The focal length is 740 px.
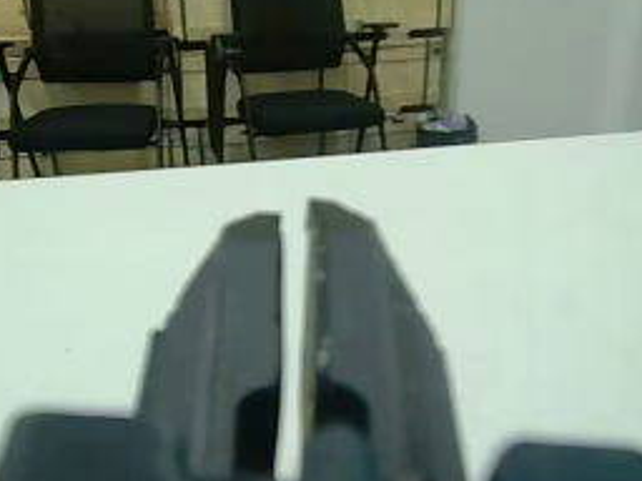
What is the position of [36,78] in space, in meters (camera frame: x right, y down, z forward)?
(-1.096, -0.621, 2.850)

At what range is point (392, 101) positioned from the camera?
332.8cm

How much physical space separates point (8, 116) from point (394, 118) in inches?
62.03

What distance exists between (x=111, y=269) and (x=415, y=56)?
2989 millimetres

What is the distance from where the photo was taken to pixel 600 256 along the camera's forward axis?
0.473m

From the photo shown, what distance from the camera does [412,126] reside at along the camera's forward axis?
3273 mm

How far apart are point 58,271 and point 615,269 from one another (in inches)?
13.59

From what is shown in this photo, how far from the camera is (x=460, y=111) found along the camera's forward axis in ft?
10.534

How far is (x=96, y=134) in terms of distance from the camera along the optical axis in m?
2.531

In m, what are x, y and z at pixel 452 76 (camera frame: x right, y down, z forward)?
(0.551, -0.687, 3.191)

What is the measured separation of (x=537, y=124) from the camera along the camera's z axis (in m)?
3.178

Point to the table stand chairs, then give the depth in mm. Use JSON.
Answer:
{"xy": [96, 28], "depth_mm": 2743}

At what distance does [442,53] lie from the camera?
10.837ft

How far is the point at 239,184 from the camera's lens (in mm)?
616
